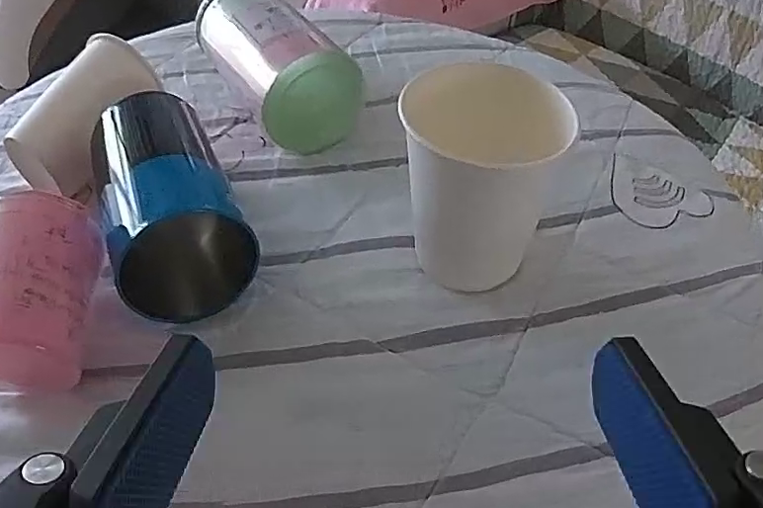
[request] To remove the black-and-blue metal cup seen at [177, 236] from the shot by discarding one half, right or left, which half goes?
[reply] left
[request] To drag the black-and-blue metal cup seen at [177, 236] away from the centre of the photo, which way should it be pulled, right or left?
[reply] left
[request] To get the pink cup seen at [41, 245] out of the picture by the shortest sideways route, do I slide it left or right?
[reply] left
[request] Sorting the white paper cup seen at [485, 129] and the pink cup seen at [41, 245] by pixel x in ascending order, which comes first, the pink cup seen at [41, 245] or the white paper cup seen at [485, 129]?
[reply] the pink cup
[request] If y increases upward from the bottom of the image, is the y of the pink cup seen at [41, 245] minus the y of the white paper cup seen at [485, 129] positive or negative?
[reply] negative
